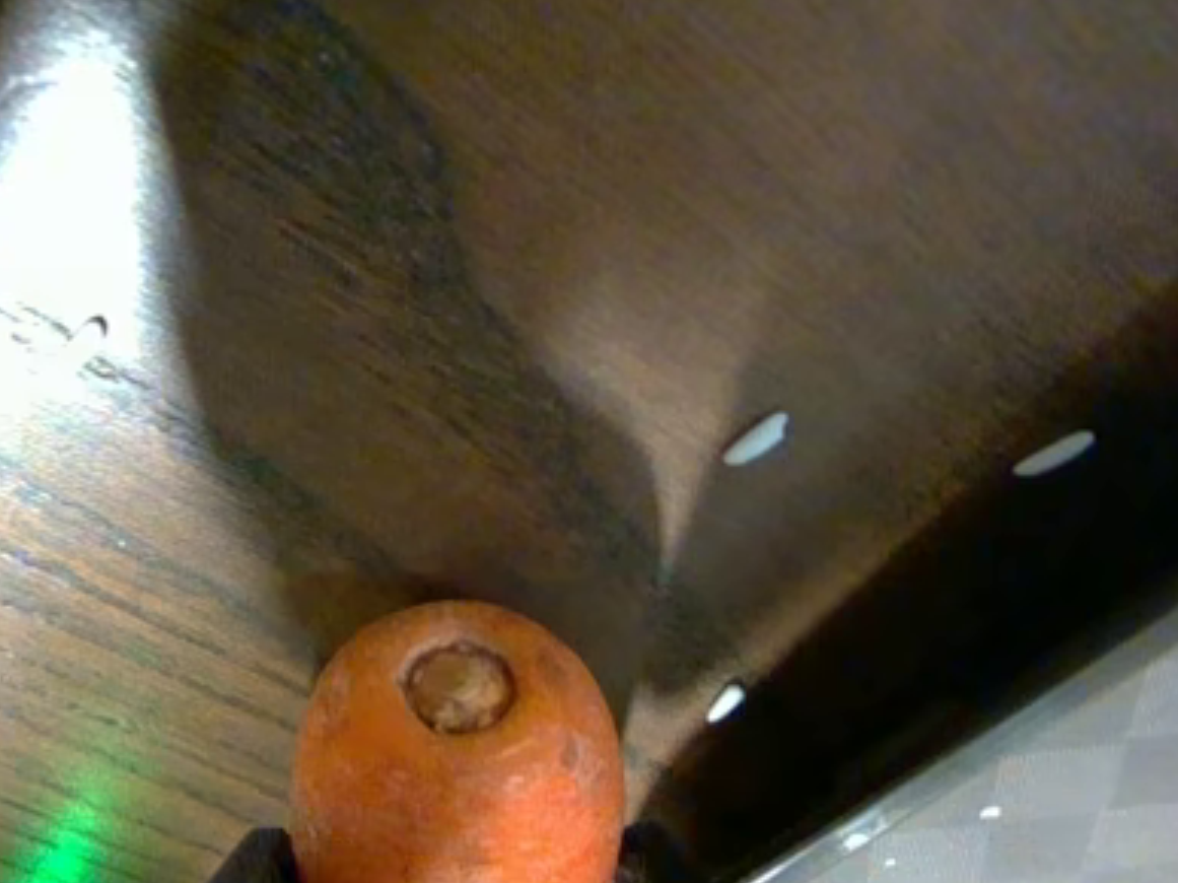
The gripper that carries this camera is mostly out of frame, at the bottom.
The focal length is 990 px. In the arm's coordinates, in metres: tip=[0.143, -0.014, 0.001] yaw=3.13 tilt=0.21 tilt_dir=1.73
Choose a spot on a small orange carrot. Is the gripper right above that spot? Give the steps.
Small orange carrot: at (455, 787)
Spot straight below the gripper: (450, 878)
Error right in the picture ≈ 0.001 m
Error up in the picture ≈ 0.023 m
Picture right, in the arm's axes = (cos(yaw), sin(yaw)) = (cos(3.13), sin(3.13)) = (-1.000, 0.012)
Picture up, in the arm's axes = (-sin(yaw), cos(yaw)) = (-0.012, -1.000)
Move = error right × picture right + error up × picture up = 0.001 × (-1.000, 0.012) + 0.023 × (-0.012, -1.000) = (-0.001, -0.023) m
Goal = tip + move = (0.143, -0.014) + (-0.001, -0.023) = (0.142, -0.037) m
Distance to move = √((-0.001)² + (-0.023)²) = 0.023 m
Lined up (within 0.02 m)? 0.023 ≥ 0.02, so no
